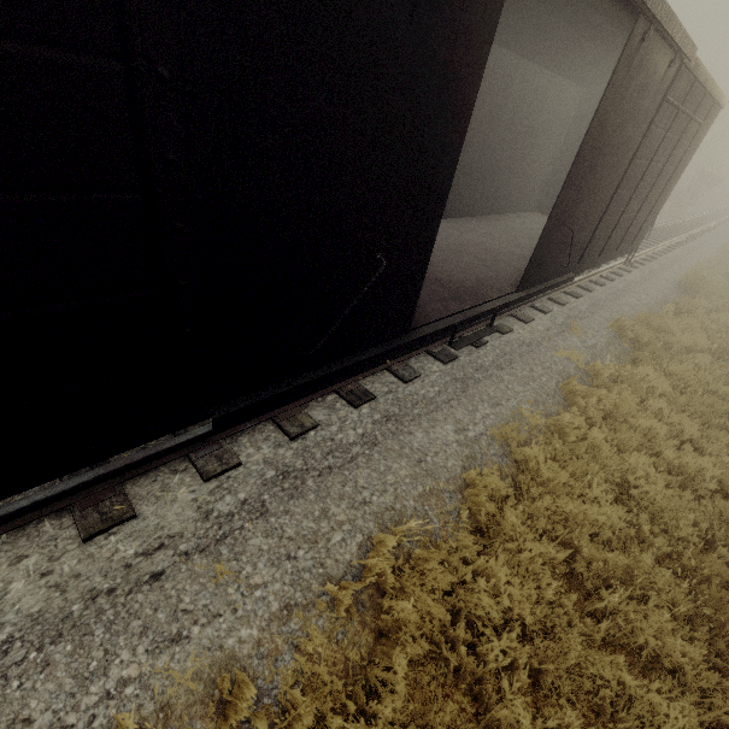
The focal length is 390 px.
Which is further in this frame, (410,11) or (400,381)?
(400,381)

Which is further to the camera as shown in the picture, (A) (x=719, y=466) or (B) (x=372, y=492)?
(A) (x=719, y=466)

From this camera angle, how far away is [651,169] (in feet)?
26.4

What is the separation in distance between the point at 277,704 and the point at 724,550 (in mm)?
5611

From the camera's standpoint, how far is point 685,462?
5866mm

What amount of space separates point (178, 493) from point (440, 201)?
12.2ft

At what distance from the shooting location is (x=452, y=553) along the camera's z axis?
4.20m

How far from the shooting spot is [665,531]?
5037 mm

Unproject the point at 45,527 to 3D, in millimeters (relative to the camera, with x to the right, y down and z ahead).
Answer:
(-2689, 1376, 3190)

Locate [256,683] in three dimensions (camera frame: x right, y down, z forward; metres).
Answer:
(-0.82, 2.42, 2.85)

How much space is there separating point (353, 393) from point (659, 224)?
27534 mm

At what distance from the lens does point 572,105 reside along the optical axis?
11.2 meters

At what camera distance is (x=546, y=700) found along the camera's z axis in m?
3.42

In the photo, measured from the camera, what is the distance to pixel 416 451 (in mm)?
4927

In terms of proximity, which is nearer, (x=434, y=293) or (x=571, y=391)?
(x=434, y=293)

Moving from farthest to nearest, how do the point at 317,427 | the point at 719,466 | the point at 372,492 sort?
the point at 719,466 > the point at 317,427 > the point at 372,492

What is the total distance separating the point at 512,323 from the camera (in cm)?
842

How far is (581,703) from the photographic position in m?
3.40

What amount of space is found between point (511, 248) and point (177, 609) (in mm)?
8484

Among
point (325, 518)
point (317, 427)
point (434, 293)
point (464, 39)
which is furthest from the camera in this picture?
point (434, 293)

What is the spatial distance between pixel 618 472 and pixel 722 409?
3.73m

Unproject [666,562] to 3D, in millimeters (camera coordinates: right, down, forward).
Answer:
(3550, 2333, 4511)

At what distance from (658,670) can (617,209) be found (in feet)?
25.2
